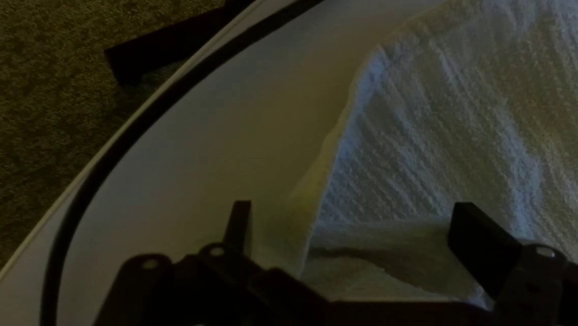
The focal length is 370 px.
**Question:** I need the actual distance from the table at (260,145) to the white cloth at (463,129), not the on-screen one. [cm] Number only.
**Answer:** 9.9

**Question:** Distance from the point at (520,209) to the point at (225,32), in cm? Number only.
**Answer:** 17.1

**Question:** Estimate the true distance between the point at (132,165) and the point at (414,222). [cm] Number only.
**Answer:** 13.3

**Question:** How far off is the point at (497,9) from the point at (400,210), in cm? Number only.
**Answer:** 10.7

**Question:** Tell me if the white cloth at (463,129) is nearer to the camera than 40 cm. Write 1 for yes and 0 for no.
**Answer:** 1

